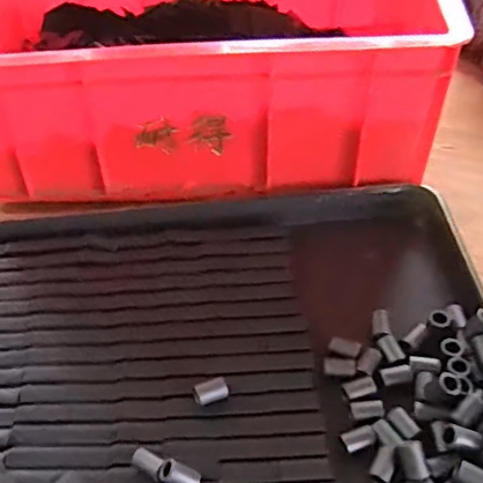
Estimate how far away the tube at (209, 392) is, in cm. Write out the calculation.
Opposite edges: (193, 397), (228, 386)
Real size ≈ 2.3 cm
Size in the image = √((228 - 193)² + (397 - 386)²) = 37 px
Focal length ≈ 640 px
Distance = focal length · real size / size in the image = 640 · 2.3 / 37 = 39.8 cm
